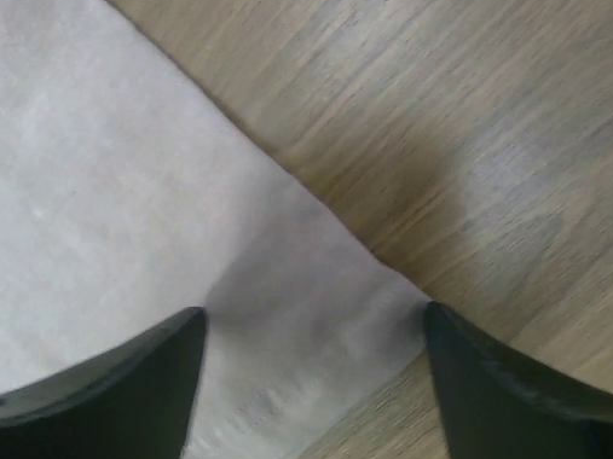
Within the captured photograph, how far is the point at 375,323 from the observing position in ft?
0.50

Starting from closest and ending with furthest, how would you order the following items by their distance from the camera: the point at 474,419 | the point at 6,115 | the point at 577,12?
the point at 474,419
the point at 577,12
the point at 6,115

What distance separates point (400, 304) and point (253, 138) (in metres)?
0.07

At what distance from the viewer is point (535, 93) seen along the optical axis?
13.2 centimetres

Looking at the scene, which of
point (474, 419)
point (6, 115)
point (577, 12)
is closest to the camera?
point (474, 419)

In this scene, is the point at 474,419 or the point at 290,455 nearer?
the point at 474,419

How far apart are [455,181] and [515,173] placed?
1.8 centimetres

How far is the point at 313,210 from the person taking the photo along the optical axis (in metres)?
0.15

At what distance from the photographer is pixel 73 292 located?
0.539ft

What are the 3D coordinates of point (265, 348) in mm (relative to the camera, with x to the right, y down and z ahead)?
(-14, 40, 160)

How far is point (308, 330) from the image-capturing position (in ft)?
0.51

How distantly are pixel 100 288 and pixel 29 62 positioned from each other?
0.07 metres

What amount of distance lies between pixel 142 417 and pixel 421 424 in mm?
99

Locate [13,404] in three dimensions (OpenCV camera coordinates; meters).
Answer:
(-0.047, 0.028, 0.077)

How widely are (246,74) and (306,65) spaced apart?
0.70 inches

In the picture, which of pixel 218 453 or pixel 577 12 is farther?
pixel 218 453

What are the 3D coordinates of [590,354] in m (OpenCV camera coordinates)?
(0.092, 0.040, 0.147)

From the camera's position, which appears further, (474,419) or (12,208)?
(12,208)

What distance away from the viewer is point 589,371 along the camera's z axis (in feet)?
0.49

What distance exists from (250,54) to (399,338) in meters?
0.10

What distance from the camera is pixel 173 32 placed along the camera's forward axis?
141mm

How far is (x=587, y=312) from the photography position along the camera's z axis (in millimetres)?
145

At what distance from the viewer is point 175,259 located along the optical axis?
0.514 ft
